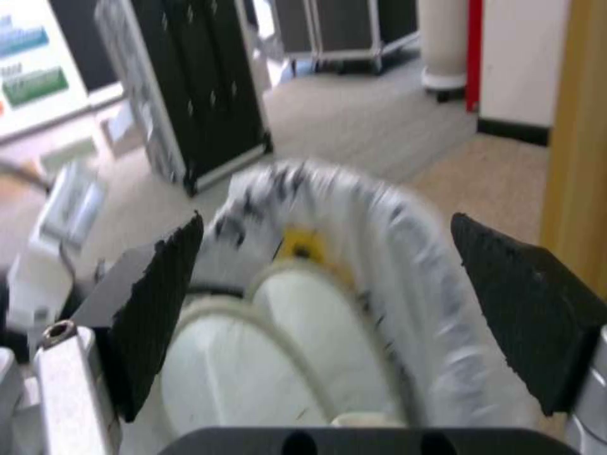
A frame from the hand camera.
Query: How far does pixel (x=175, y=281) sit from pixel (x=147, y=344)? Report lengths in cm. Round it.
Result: 2 centimeters
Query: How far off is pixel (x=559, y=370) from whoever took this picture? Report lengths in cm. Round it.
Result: 8 centimeters
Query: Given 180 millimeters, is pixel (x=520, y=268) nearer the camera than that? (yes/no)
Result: yes
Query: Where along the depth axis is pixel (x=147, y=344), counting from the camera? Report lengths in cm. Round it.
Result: 8 centimeters
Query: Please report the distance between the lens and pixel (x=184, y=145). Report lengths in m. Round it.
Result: 1.35 meters
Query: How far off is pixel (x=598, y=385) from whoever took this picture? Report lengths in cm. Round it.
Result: 7 centimeters
